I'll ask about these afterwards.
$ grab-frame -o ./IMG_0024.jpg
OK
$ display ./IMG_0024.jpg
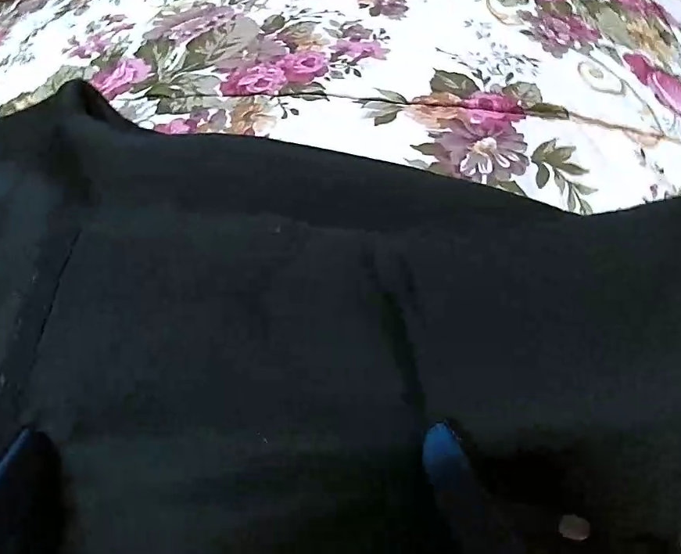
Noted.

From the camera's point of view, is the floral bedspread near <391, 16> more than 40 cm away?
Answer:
nope
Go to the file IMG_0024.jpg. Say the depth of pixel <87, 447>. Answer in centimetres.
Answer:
10.0 cm
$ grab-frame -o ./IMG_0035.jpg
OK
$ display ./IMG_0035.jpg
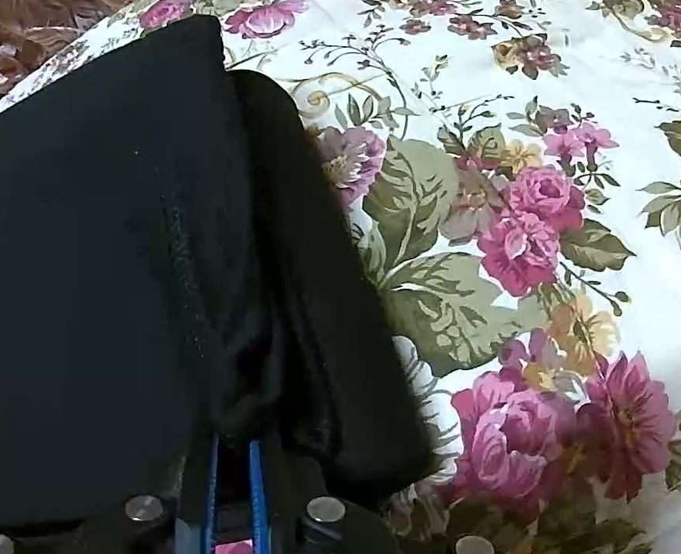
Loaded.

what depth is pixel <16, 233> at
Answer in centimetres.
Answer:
16.3 cm
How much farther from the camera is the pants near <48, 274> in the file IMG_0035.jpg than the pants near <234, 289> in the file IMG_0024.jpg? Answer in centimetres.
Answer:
3.1 cm
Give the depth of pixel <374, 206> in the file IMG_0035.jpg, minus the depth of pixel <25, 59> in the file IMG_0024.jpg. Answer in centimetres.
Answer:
-9.1 cm
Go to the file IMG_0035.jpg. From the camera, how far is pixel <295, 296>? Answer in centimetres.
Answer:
14.2 cm
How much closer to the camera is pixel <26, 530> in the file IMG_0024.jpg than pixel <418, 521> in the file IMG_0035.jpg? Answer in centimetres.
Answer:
5.1 cm
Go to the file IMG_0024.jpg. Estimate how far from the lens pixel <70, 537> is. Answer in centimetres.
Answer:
8.4 cm
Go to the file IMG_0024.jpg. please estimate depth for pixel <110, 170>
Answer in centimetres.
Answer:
14.9 cm
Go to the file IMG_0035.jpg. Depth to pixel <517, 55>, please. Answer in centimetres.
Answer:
21.5 cm
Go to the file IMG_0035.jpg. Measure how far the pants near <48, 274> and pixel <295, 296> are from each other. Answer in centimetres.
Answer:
9.4 cm
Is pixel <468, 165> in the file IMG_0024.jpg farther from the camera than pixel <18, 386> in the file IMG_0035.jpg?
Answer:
yep
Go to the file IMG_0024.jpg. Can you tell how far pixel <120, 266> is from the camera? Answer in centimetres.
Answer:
12.8 cm
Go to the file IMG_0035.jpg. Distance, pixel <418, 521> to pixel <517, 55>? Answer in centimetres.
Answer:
21.2 cm
